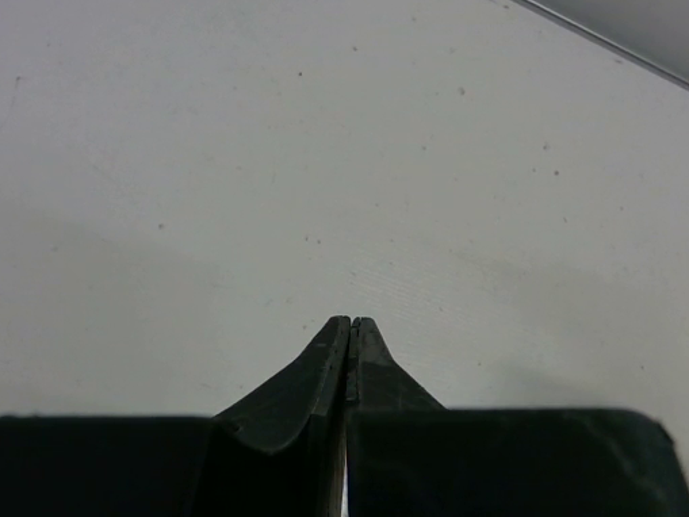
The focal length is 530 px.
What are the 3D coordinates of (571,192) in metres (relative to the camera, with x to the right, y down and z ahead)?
(0.190, -0.055, 0.434)

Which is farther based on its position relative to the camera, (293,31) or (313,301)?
(293,31)

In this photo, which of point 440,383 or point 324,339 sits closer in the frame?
point 324,339

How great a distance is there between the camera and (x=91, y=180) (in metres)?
0.303

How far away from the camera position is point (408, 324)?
327mm

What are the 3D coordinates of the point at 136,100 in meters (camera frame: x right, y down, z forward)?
(-0.129, -0.098, 0.335)

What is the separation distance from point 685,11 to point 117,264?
628 mm

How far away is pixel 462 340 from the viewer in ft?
1.099

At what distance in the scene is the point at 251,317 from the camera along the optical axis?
298 mm

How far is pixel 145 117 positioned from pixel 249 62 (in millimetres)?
89

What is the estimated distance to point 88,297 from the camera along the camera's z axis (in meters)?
0.275

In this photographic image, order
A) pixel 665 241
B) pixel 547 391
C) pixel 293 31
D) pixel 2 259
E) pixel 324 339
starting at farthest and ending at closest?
pixel 665 241 > pixel 293 31 > pixel 547 391 > pixel 2 259 > pixel 324 339

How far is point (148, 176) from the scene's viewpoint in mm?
315

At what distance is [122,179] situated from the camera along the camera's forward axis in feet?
1.013

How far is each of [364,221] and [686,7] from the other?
48.4 centimetres

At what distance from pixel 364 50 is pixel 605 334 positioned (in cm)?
28.6

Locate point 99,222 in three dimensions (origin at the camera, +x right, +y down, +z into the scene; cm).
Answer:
(-13.3, -1.9, 29.4)

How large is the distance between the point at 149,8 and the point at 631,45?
1.697 feet

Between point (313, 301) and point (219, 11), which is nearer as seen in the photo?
point (313, 301)

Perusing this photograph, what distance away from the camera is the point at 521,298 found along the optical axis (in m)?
0.366

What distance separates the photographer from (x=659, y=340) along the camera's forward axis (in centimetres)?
39.3

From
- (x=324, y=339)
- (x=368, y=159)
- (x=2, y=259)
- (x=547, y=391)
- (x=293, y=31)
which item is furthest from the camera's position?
(x=293, y=31)

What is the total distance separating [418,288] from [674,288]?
0.241 meters
